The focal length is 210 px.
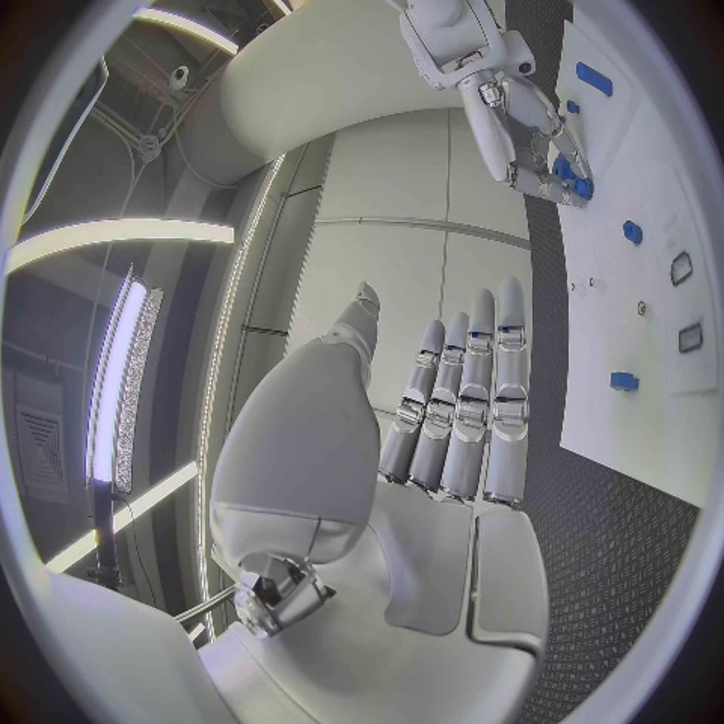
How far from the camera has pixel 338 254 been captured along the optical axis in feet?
3.839

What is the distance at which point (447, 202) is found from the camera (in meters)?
0.972

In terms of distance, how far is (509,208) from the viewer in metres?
0.856

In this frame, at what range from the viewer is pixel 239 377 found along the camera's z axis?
1.782m

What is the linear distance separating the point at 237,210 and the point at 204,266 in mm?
526

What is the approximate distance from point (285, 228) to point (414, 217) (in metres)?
1.374

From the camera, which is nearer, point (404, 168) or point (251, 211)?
point (404, 168)

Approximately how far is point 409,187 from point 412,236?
28.0cm

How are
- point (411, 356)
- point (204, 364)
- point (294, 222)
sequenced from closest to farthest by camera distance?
point (411, 356) → point (204, 364) → point (294, 222)

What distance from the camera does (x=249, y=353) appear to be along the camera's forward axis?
69.88 inches

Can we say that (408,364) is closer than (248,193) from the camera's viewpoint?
Yes

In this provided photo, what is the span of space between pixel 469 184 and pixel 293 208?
5.409 feet

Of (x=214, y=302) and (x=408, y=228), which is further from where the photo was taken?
(x=214, y=302)

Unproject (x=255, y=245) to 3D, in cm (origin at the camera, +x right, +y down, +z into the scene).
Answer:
(-106.7, -93.0, 169.8)

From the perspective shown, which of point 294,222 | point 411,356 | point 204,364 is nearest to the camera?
point 411,356

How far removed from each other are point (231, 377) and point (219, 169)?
158.1 cm

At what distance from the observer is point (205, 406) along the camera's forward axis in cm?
141.8

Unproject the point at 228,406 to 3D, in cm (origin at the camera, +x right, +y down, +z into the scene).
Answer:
(-129.3, 31.7, 166.8)

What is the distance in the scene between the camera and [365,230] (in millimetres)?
1123

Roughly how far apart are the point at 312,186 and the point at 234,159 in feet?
2.683

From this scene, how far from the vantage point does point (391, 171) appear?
42.51 inches

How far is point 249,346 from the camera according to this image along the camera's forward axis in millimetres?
1780

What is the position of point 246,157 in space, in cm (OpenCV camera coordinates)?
(-103.7, -144.7, 126.0)
